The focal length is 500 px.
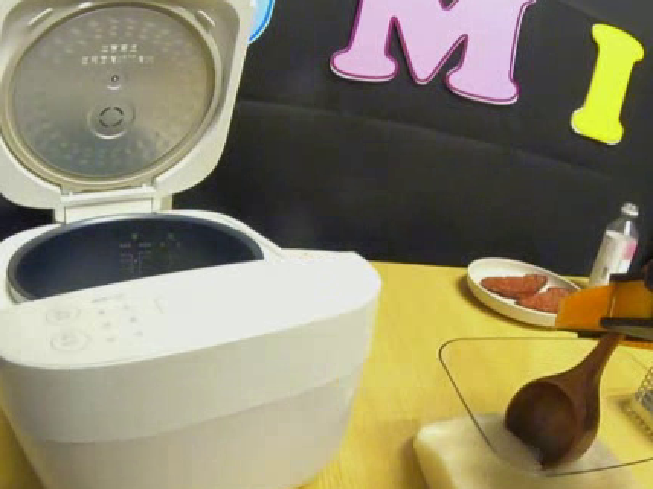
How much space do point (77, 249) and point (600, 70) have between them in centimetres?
95.3

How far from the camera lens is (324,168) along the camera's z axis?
80.1 centimetres

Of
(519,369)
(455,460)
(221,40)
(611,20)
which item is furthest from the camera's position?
(611,20)

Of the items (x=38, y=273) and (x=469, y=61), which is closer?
(x=38, y=273)

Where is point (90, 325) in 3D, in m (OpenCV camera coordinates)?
(-0.108, 0.039, 0.201)

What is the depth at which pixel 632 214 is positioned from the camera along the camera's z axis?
2.415ft

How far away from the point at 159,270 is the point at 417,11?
0.630 meters

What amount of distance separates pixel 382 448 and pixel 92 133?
41.3 centimetres

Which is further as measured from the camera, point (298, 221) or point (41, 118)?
point (298, 221)

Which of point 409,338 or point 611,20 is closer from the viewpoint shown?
point 409,338

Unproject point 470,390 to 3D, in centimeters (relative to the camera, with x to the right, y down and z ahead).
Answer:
(15.5, 17.3, 48.1)

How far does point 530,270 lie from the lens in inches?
32.29

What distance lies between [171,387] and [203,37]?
354 mm

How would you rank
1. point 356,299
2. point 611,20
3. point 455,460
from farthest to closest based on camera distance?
point 611,20 > point 455,460 > point 356,299

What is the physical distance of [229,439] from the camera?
0.793 feet

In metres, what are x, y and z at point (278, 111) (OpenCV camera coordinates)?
(-0.075, -0.244, 0.756)

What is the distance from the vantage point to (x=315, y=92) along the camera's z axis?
29.68 inches

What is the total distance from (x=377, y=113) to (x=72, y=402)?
0.707m

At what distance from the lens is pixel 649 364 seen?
2.005 feet

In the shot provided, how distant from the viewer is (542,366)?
21.58 inches

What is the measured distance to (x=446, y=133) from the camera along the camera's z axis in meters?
0.810

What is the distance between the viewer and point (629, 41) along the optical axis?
0.788 meters

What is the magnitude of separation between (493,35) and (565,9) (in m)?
0.188
